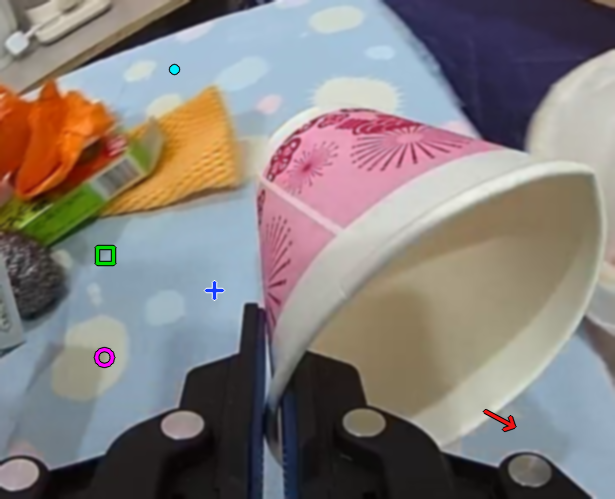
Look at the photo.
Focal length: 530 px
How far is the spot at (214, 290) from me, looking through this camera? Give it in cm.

28.7

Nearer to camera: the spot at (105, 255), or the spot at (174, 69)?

spot at (105, 255)

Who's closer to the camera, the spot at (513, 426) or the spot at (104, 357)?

spot at (513, 426)

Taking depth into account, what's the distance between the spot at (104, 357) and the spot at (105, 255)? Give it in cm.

7.9

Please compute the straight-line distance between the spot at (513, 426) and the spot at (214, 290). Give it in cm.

16.9

